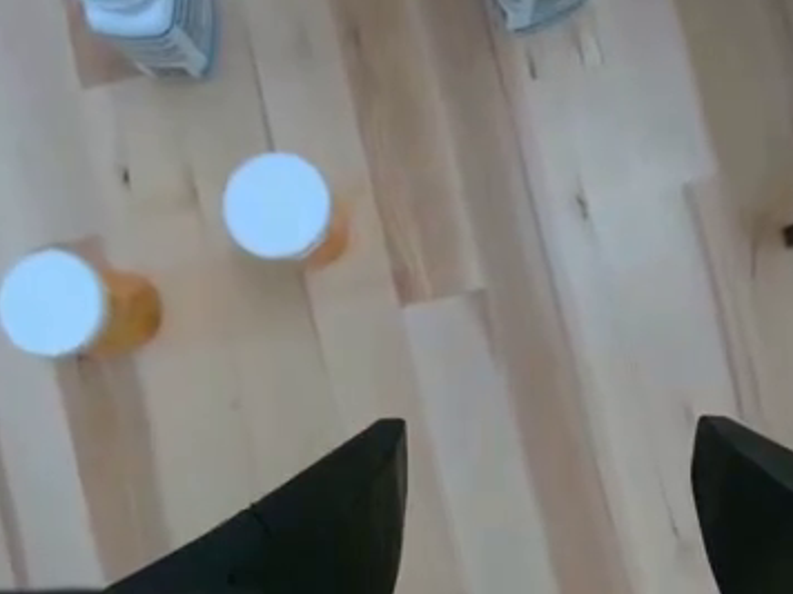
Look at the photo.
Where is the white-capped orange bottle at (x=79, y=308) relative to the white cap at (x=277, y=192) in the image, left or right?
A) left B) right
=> A
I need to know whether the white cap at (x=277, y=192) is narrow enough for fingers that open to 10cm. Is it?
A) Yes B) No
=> A
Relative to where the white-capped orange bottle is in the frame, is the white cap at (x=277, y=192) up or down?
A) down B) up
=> B
